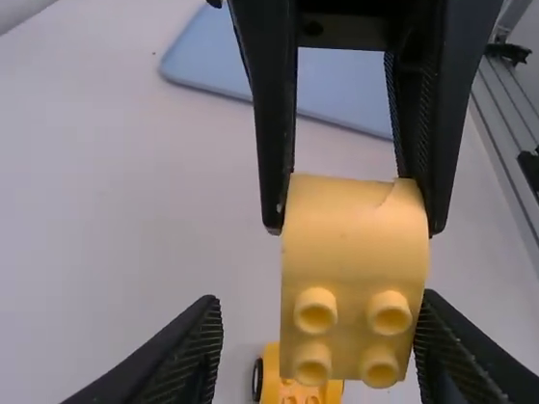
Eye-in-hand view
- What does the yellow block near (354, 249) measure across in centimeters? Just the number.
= 3
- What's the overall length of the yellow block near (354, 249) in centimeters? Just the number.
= 5
